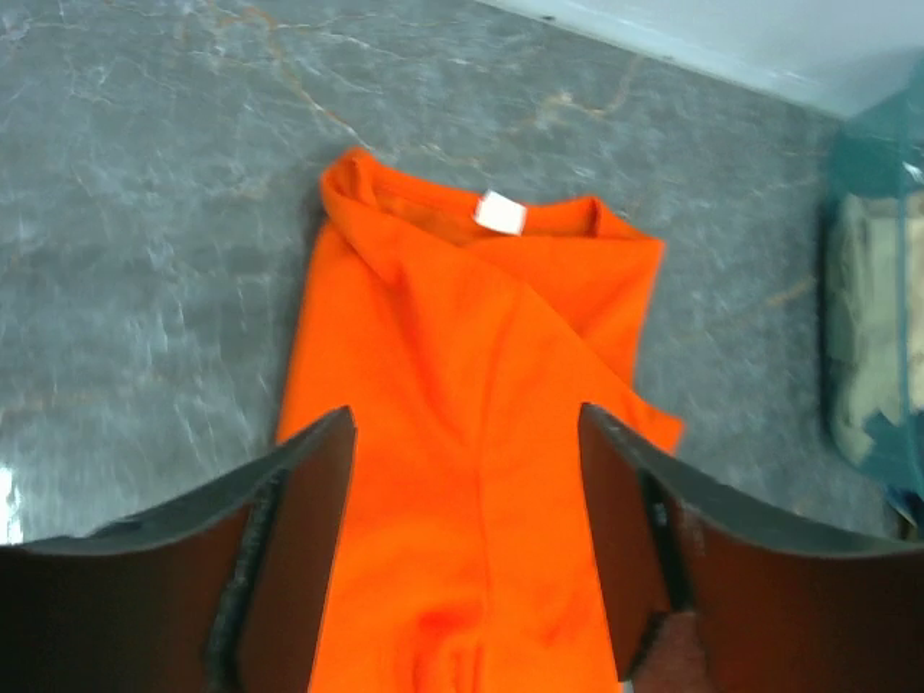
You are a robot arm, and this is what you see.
Prompt: After going 100mm forward, am I still short of the orange cloth at (462,433)? Answer in JSON.
Response: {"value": false}

